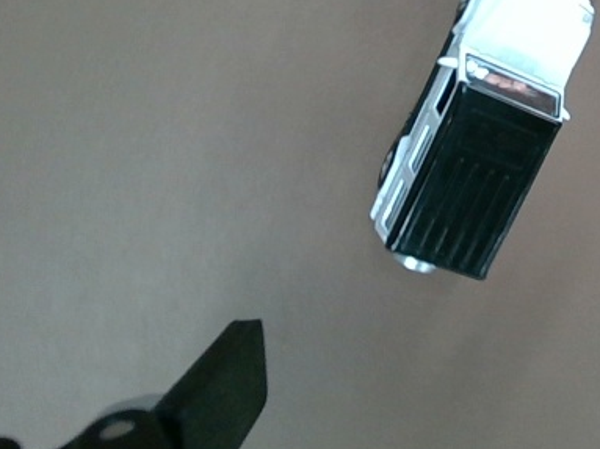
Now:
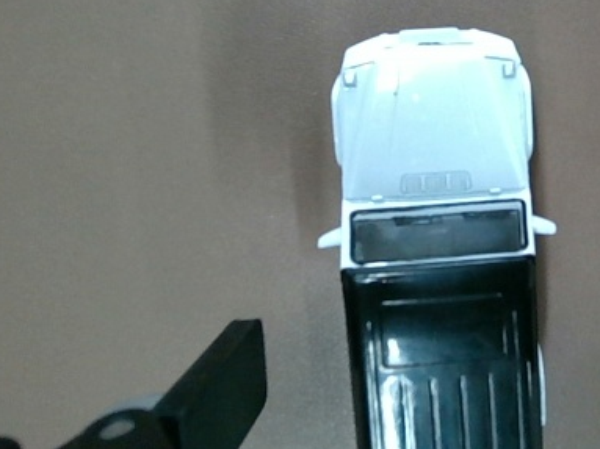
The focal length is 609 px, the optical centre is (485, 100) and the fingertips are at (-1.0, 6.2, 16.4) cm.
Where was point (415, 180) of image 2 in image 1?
[508, 53]
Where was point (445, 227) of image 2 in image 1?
[515, 86]
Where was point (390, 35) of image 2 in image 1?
out of view
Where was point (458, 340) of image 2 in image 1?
[500, 148]
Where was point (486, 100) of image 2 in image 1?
[567, 28]
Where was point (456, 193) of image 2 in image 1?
[526, 71]
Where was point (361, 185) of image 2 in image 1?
[478, 40]
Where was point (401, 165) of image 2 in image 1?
[506, 40]
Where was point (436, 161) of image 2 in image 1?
[525, 48]
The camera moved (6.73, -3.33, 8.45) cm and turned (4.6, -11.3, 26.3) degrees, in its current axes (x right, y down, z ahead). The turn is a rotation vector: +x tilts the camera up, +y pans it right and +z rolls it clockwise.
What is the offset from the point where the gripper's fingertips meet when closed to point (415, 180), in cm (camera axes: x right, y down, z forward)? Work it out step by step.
Same point in image 1: (508, 53)
Lens distortion: small
Without the rotation = (508, 53) rotated by (-4.6, 11.3, -26.3) degrees = (613, 67)
Shift in x = 613 − 415 = 198 px
Pixels from centre = 613 − 485 = 128 px
Depth = (focal length × move right − pixels from centre × move ahead) / shift = (609 × 6.73 − 128 × 8.45) / 198 = (4098.57 − 1081.6) / 198 = 3016.97 / 198 = 15.2 cm
Right of the camera = (x − centre x) × depth / focal length = (415 − 485) × 15.2 / 609 = -1.7 cm
Down from the camera = (y − centre y) × depth / focal length = (180 − 100) × 15.2 / 609 = 2.0 cm
From the fingertips = (right, down, depth) − fingertips = (-1.7, 2.0, 15.2) − (-1.0, 6.2, 16.4) = (-0.7, -4.2, -1.2) cm
Is that point where the fingertips would close? no
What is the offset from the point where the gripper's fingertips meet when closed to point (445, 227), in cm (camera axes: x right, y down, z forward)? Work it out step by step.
Same point in image 1: (515, 86)
Lens distortion: small
Without the rotation = (515, 86) rotated by (-4.6, 11.3, -26.3) degrees = (636, 94)
Shift in x = 636 − 445 = 191 px
Pixels from centre = 636 − 485 = 151 px
Depth = (focal length × move right − pixels from centre × move ahead) / shift = (609 × 6.73 − 151 × 8.45) / 191 = (4098.57 − 1275.95) / 191 = 2822.62 / 191 = 14.8 cm
Right of the camera = (x − centre x) × depth / focal length = (445 − 485) × 14.8 / 609 = -1.0 cm
Down from the camera = (y − centre y) × depth / focal length = (227 − 100) × 14.8 / 609 = 3.1 cm
From the fingertips = (right, down, depth) − fingertips = (-1.0, 3.1, 14.8) − (-1.0, 6.2, 16.4) = (0.0, -3.1, -1.6) cm
Is that point where the fingertips would close? no
